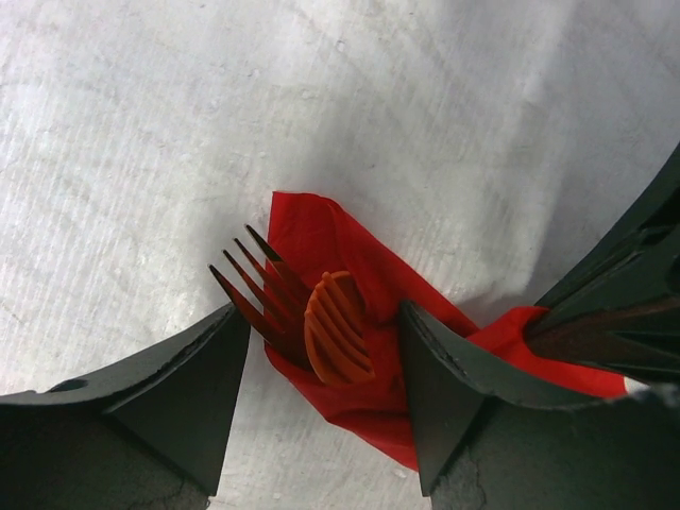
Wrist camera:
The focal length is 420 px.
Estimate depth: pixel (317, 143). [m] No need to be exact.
0.14 m
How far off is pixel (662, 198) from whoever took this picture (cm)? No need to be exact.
10 cm
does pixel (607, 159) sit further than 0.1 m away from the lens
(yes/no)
yes
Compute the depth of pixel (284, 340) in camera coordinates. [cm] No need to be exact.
14 cm
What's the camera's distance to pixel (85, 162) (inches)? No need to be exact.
6 in
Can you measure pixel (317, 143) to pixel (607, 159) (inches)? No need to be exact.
4 in
